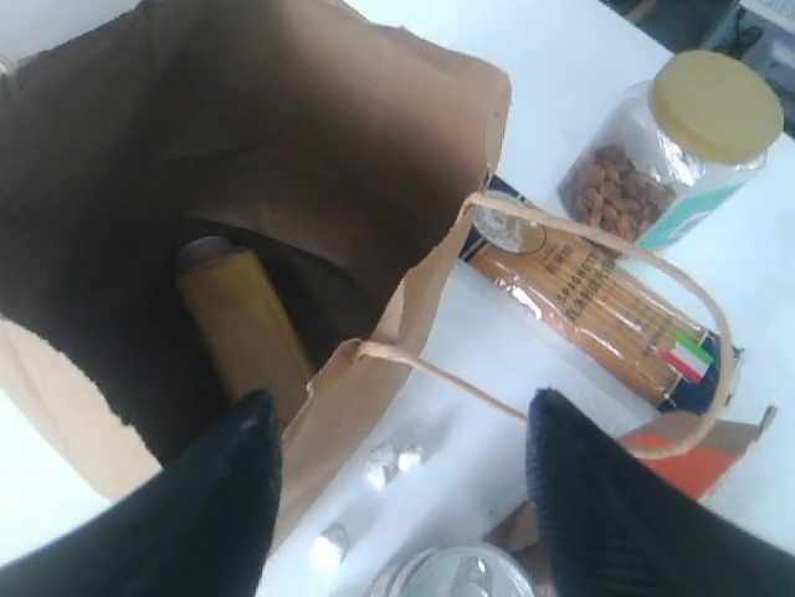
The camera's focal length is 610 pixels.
Would you say the small white scrap near (329,547) is left or right of the gripper?
A) left
B) right
A)
The small white scrap near (329,547): still ahead of the fingertips after they advance 430 mm in the direction they face?
A) No
B) Yes
A)
Teleop check: in the wrist view, should I jog up or down to line up with the small white scrap near (329,547), and how far?
A) 230 mm down
B) 230 mm up
A)
